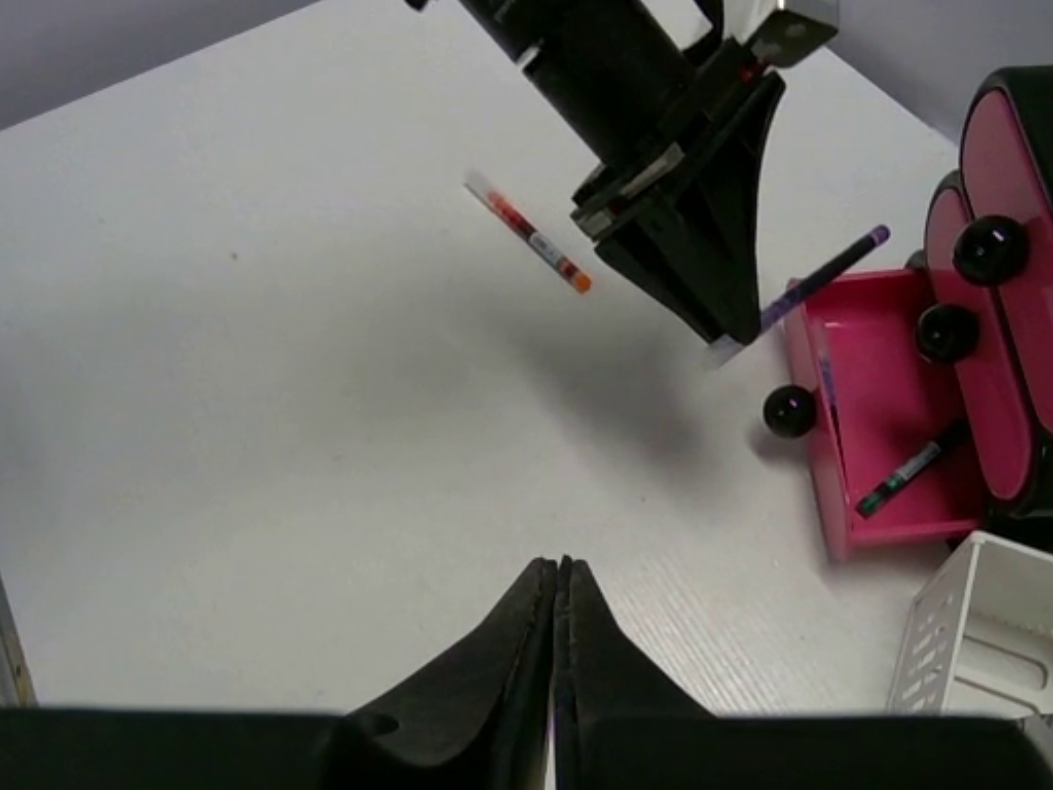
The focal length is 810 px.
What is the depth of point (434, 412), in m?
0.509
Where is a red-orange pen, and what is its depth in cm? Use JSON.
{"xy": [476, 184], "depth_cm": 60.0}
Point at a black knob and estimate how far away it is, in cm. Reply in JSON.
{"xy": [992, 249], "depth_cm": 34.4}
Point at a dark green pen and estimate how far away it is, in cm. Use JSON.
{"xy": [883, 492], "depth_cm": 44.3}
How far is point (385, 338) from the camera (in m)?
0.538
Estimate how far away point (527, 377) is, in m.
0.517
